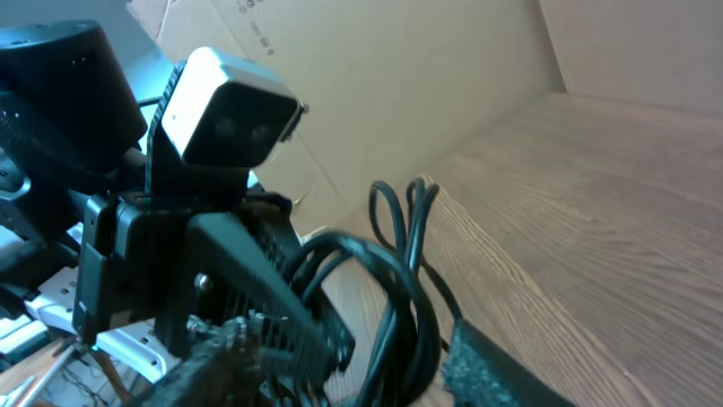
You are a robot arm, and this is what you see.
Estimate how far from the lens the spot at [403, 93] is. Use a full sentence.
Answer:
The spot at [403, 93] has a depth from the camera of 897mm.
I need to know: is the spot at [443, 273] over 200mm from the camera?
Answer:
Yes.
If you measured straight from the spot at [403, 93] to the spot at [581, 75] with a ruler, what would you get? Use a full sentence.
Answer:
Taking depth into account, the spot at [403, 93] and the spot at [581, 75] are 387mm apart.
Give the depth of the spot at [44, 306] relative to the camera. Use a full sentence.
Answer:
The spot at [44, 306] appears at a camera distance of 387mm.
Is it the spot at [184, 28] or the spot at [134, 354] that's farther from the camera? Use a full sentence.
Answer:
Of the spot at [184, 28] and the spot at [134, 354], the one farther from the camera is the spot at [184, 28].
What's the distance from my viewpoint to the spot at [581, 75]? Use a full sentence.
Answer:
In camera coordinates, the spot at [581, 75] has a depth of 787mm.
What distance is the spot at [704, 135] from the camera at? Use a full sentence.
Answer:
From the lens, the spot at [704, 135] is about 532mm away.
